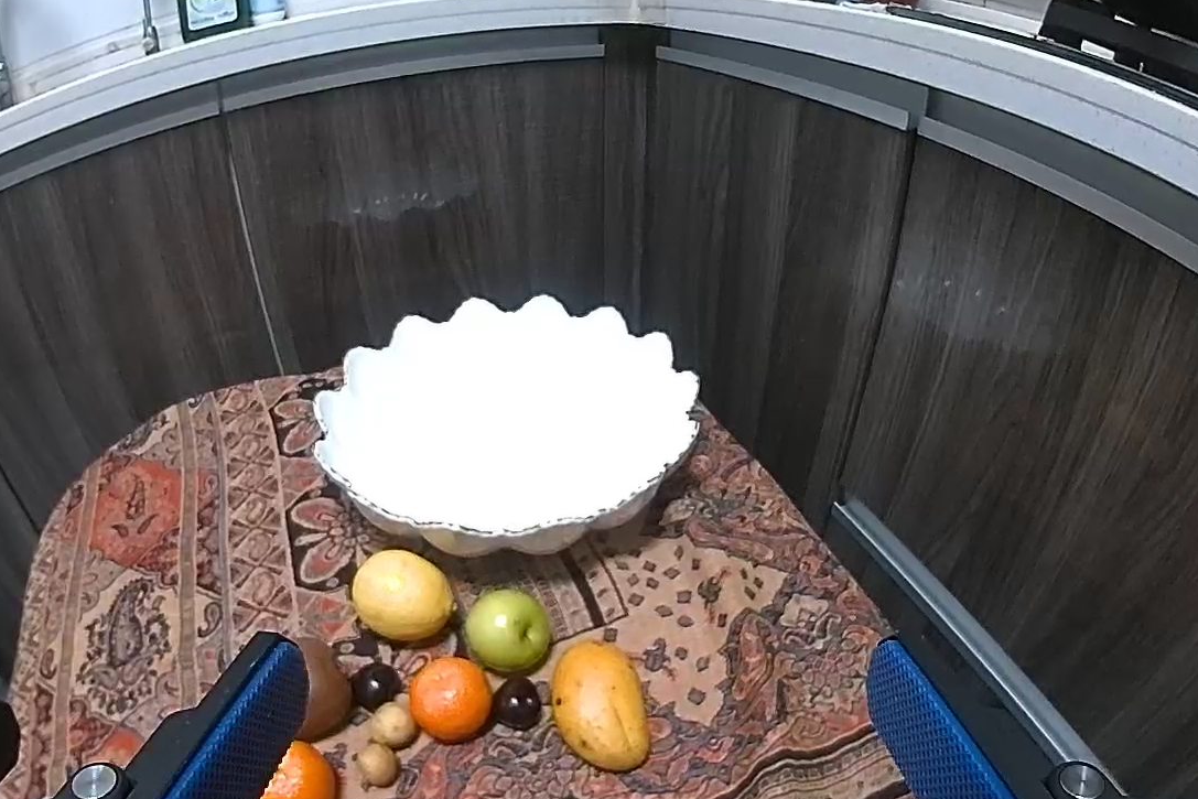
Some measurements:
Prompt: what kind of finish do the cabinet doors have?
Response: dark wood grain

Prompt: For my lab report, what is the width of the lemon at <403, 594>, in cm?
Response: Something like 6.6 centimetres.

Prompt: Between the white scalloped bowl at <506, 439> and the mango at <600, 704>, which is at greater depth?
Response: The white scalloped bowl.

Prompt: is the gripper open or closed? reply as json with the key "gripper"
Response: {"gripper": "open"}

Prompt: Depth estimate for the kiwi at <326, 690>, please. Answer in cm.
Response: Close to 33.6 centimetres.

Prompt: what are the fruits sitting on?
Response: a table with a patterned cloth

